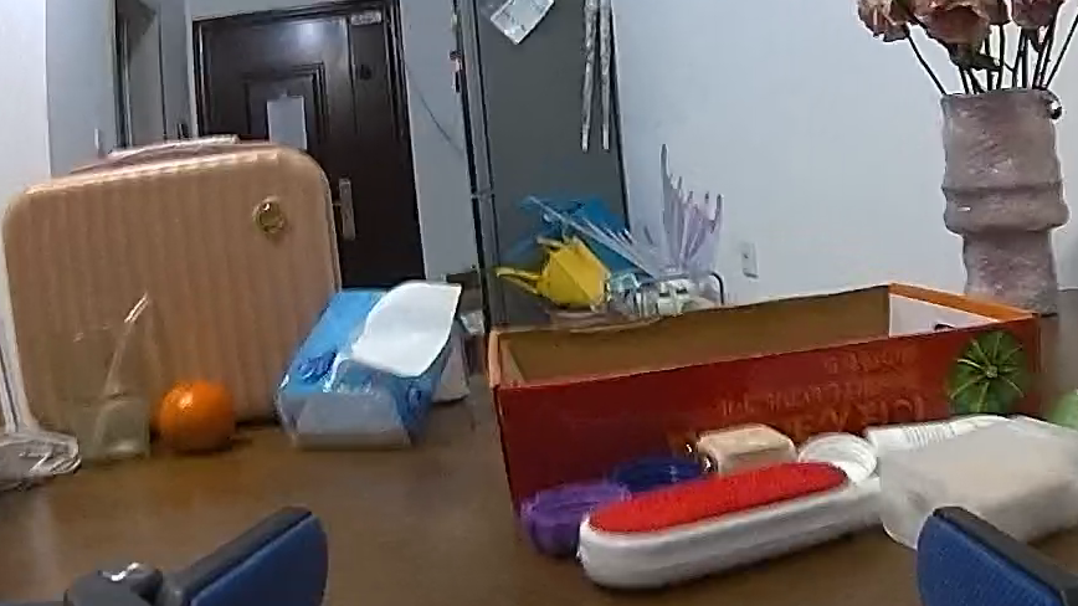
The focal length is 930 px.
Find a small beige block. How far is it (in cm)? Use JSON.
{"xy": [743, 450], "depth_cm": 46.1}
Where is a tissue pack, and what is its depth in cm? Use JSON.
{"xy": [370, 373], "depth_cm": 63.1}
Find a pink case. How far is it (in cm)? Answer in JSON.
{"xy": [172, 292], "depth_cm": 72.0}
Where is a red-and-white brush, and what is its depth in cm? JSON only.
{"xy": [718, 524], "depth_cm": 38.1}
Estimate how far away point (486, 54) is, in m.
3.321
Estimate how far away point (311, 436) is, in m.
0.665
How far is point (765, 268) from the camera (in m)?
2.219
